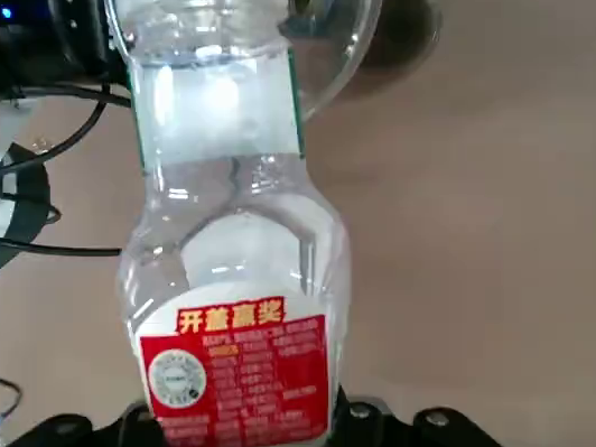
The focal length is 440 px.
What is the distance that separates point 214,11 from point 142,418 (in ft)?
0.318

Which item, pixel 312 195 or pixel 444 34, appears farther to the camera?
pixel 444 34

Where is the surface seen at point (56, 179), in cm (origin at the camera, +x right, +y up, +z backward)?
(-41.3, 7.5, -72.9)

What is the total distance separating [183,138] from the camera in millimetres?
97

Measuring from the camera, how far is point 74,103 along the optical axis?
66.1 cm

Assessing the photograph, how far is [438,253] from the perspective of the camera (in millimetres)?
535

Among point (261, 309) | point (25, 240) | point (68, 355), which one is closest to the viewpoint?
point (261, 309)

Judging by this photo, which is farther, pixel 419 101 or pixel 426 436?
pixel 419 101

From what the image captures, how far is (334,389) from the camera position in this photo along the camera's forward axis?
0.328 feet

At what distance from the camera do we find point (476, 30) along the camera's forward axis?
445mm

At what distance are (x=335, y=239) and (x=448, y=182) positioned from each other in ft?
1.421

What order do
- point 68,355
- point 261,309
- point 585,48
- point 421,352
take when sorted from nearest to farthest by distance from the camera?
1. point 261,309
2. point 585,48
3. point 421,352
4. point 68,355

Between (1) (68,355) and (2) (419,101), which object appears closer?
(2) (419,101)

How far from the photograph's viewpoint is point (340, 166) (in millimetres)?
544

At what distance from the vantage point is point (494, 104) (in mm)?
461

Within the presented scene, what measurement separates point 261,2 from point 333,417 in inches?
3.86

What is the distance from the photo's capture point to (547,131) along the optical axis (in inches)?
17.78

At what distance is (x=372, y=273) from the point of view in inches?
22.64

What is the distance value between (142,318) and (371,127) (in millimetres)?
461

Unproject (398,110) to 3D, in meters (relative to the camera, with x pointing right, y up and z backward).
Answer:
(0.115, 0.130, -0.498)

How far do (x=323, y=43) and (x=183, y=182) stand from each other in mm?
168

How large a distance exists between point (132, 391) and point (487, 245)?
699 mm

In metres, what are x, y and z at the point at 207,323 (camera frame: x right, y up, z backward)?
(-0.018, -0.020, -0.089)
